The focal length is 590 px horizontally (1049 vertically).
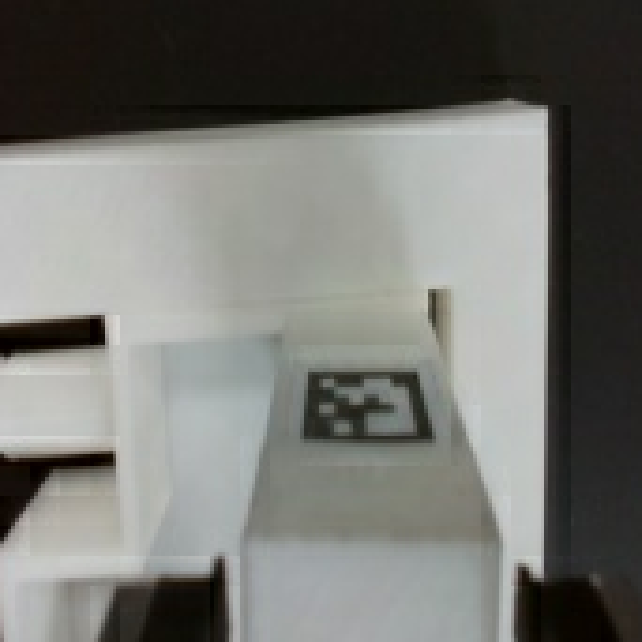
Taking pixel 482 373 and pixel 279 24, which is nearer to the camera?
pixel 482 373

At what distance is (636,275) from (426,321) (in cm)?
6.6

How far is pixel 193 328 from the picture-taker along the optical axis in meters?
0.131

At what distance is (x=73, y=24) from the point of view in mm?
151

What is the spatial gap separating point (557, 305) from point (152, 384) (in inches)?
4.15

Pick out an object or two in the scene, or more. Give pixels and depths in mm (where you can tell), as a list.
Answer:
- round peg (5, 403): 146 mm
- white chair block (369, 516)

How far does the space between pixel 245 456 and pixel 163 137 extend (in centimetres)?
5.6

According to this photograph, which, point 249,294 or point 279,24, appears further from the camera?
point 279,24

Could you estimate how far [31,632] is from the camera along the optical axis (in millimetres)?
151

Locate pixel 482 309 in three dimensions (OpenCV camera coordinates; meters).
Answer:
(0.035, -0.001, 0.126)

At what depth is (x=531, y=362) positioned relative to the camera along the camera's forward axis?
0.127 meters

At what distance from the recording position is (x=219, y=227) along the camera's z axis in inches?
4.99

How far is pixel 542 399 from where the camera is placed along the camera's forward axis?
0.421 feet

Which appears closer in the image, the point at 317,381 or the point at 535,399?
the point at 317,381

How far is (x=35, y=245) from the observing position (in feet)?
0.424

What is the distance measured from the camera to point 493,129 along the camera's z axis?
0.122m

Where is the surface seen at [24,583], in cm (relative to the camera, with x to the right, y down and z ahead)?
(-7.2, 3.6, 14.7)
